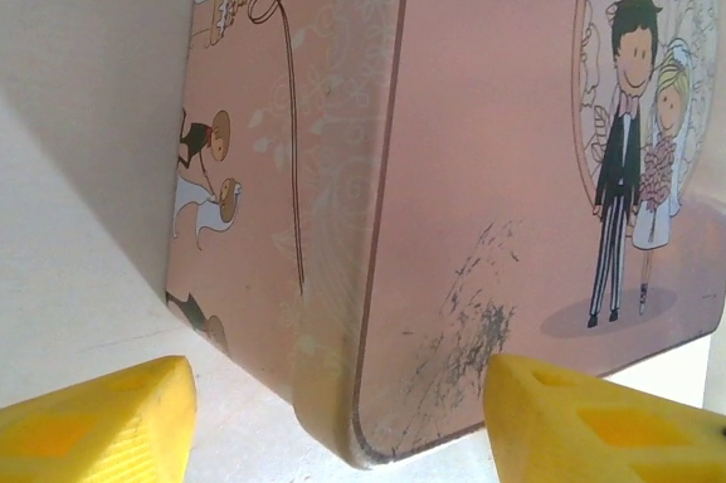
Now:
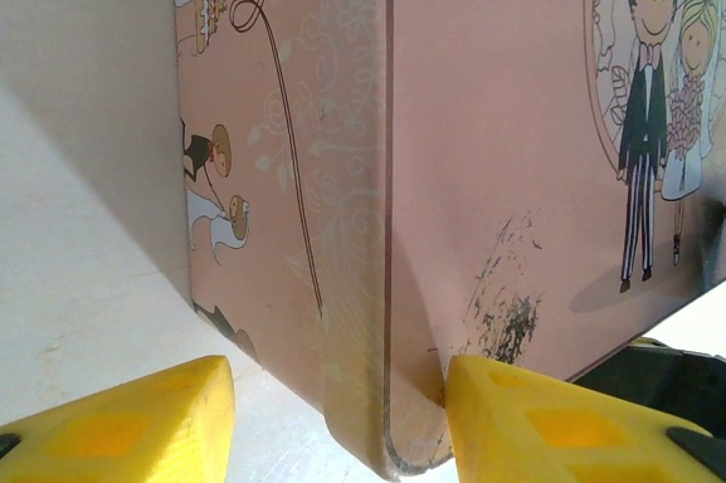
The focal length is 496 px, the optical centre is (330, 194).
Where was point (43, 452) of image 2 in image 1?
on the gripper
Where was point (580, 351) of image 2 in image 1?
hidden
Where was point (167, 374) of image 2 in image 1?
on the gripper
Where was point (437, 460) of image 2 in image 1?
moved
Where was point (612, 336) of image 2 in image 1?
hidden
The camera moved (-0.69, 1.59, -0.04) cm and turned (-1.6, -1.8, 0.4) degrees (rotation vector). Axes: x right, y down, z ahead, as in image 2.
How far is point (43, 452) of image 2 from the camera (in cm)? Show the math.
Same point in image 1: it moves with the camera, so can't triangulate
Estimated depth ~ 6.0 cm
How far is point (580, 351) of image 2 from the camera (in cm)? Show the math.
Same point in image 1: hidden, so can't triangulate
Estimated depth ~ 12.6 cm
